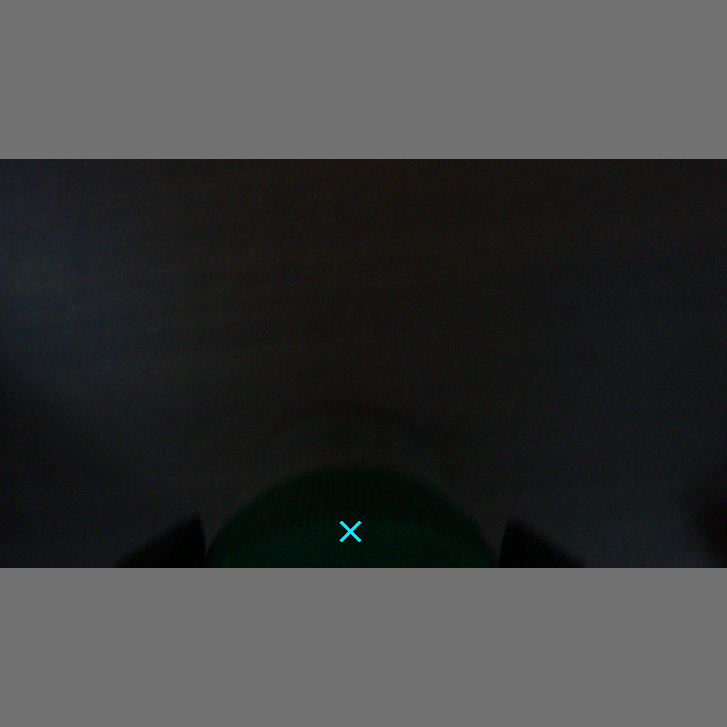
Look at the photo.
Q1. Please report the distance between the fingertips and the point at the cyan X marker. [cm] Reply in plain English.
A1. About 3 centimeters from the point at the cyan X marker.

